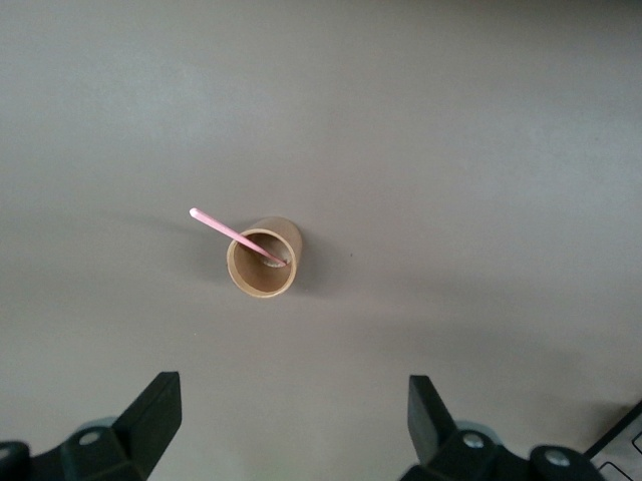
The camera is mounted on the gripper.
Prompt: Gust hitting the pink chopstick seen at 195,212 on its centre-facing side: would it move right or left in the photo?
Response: left

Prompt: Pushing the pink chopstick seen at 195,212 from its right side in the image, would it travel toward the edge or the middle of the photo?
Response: the edge

